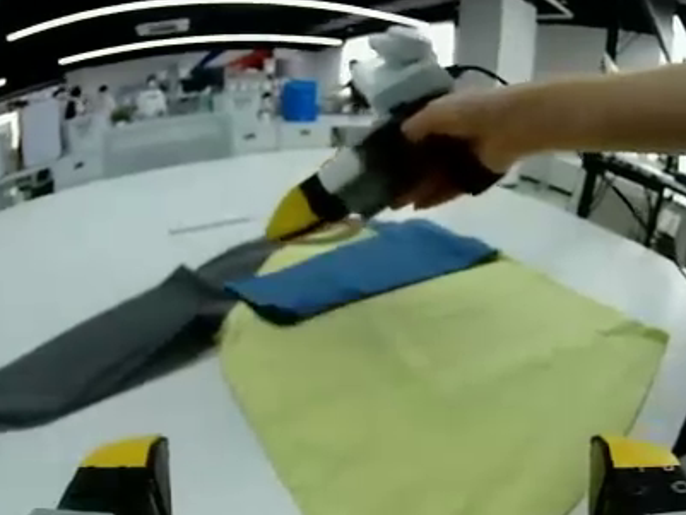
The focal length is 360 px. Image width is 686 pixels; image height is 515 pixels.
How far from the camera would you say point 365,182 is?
0.844ft

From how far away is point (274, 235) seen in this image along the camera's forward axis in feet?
0.94

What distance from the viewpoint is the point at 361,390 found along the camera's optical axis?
232 mm

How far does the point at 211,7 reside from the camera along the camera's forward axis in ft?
13.92

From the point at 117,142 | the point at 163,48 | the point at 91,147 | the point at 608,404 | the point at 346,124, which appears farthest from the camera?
the point at 163,48

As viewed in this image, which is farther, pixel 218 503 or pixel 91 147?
pixel 91 147

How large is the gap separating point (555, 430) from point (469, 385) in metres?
0.07

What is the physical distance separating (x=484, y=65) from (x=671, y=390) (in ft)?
14.71

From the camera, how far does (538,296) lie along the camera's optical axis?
0.34m

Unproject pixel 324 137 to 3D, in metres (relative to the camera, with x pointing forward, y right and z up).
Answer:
(2.585, -0.149, 0.883)

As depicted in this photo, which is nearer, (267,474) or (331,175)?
(267,474)

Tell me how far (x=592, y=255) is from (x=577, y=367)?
11.97 inches

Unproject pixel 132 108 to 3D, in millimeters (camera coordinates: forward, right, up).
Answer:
(4475, -3186, 2275)

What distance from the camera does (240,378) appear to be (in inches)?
9.51

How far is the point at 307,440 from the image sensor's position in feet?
0.64

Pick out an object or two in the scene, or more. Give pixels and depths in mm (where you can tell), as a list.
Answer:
- blue sleeve (356, 267): 389 mm
- white table (38, 254)

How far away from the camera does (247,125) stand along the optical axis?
89.98 inches

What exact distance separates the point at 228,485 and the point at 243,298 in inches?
7.49
